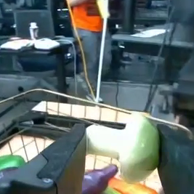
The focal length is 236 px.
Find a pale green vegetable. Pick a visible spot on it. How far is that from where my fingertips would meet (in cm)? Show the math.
Where the fingertips would meet: pixel (123, 134), depth ≈ 11.0 cm
Pale green vegetable: pixel (130, 147), depth ≈ 9.8 cm
Forward = object depth − fingertip depth = 9.8 − 11.0 = -1.2 cm
Right of the fingertips ≈ 0.2 cm
Down from the fingertips ≈ 0.4 cm
Straight-line distance = √(forward² + right² + down²) = √((-1.2)² + 0.2² + 0.4²) = 1.3 cm
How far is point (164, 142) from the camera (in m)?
0.09
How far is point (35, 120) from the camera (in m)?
0.53
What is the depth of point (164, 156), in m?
0.09
